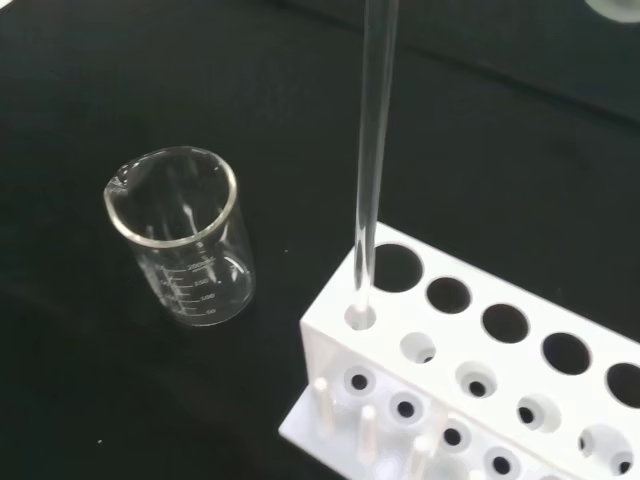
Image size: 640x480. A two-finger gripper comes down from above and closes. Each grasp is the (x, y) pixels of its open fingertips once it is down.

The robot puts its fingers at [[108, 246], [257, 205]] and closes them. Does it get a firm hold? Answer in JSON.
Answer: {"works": true}

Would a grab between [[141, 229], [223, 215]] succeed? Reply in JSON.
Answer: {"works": false, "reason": "too_narrow"}

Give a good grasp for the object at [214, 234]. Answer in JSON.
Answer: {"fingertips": [[106, 252], [258, 199]]}

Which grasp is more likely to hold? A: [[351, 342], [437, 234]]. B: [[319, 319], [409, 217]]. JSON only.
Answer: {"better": "B", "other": "misses"}

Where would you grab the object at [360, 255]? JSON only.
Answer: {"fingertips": [[331, 265], [396, 267]]}

